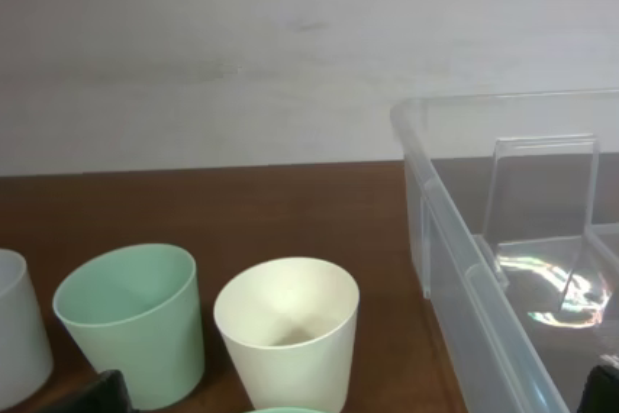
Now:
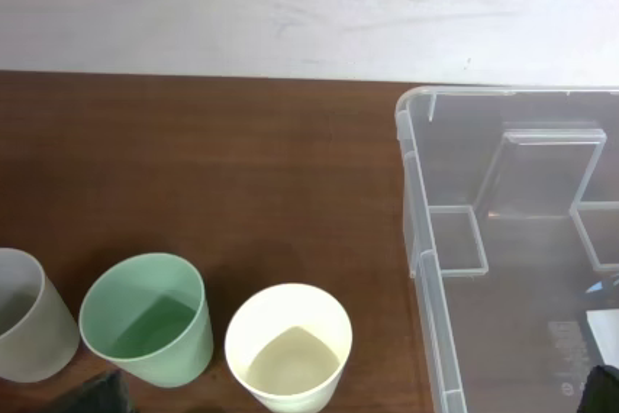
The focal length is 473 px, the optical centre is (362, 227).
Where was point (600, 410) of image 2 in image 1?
on the gripper
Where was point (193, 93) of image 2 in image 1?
[201, 179]
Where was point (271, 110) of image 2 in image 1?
[275, 186]
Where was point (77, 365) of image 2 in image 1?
[44, 398]
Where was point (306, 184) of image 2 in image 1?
[309, 234]
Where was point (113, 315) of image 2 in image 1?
[93, 317]
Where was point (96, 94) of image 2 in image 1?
[109, 186]
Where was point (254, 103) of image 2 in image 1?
[258, 182]
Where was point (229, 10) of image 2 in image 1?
[237, 103]
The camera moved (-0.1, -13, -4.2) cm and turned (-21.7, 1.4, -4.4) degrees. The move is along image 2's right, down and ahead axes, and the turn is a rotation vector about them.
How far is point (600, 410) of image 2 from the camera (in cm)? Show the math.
In image 1: it moves with the camera, so can't triangulate
Depth ≈ 8.9 cm
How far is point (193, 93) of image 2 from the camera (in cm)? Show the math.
In image 1: (201, 179)
Lens distortion: small
With the camera's turn undone = (201, 179) rotated by (21.7, -1.4, 4.4) degrees = (179, -36)
Parallax in y = -36 - 93 = -129 px
Pixels from centre = -36 - 227 = -263 px
Depth = (focal length * move down - pixels from centre * move ahead) / parallax = (473 * (-13) - (-263) * (-4.2)) / (-129) = (-6149 - 1104.6) / (-129) = -7253.6 / (-129) = 56.2 cm
